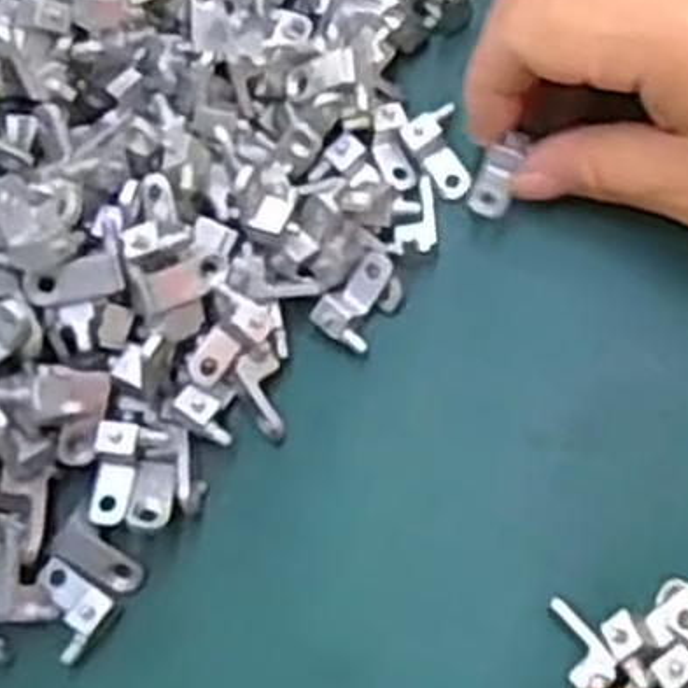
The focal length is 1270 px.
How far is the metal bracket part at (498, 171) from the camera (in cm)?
33.8
